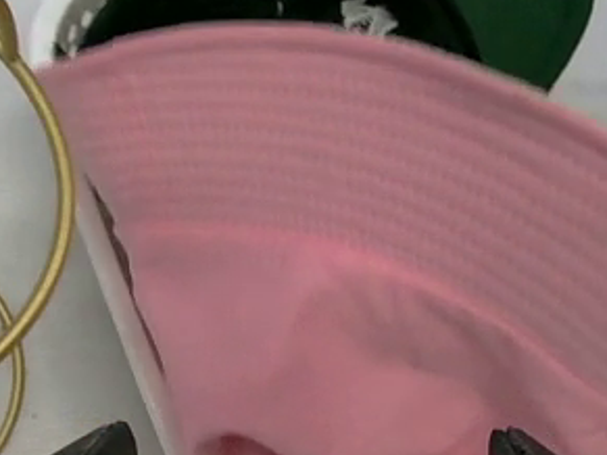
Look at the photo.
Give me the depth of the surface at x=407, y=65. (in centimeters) It's about 21.8 cm away.
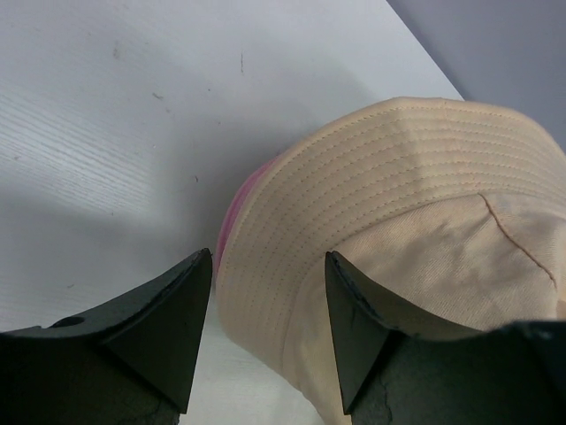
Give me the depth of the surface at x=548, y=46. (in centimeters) It's about 42.1 cm away.
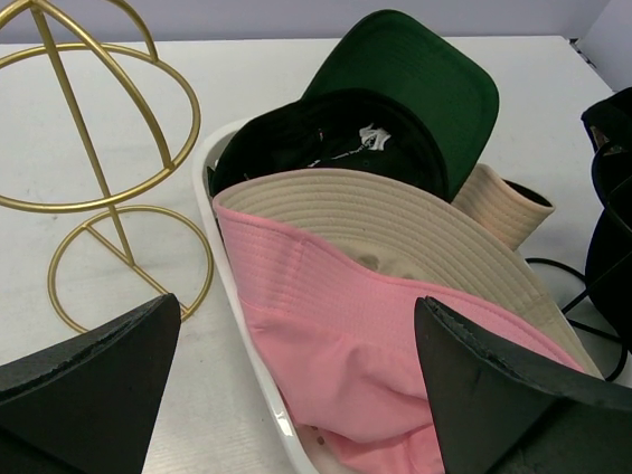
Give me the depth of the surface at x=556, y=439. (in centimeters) It's about 6.3 cm away.
